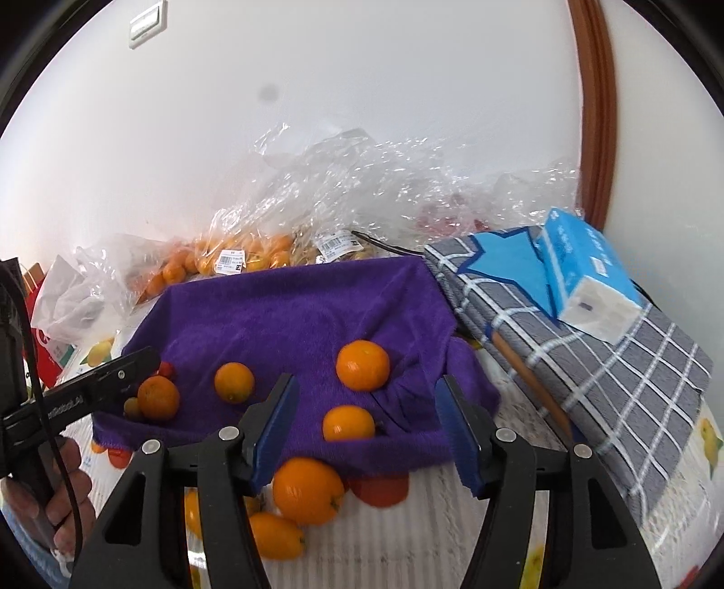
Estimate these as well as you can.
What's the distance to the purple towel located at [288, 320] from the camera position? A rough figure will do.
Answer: It's about 28 cm away.
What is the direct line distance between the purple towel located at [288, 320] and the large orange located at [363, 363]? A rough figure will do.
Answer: I get 12 cm.
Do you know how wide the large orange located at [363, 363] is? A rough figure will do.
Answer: The large orange located at [363, 363]: about 4 cm.
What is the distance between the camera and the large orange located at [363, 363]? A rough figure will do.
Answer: Depth: 20 cm.
